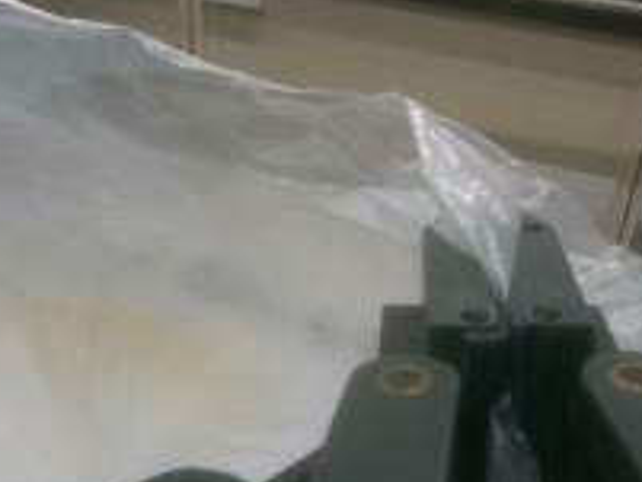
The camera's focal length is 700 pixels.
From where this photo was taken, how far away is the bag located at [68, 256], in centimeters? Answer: 21.2 cm, roughly.
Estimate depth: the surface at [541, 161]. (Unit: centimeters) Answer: Roughly 173.8 cm.
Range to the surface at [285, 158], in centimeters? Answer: 20.3 cm or so.
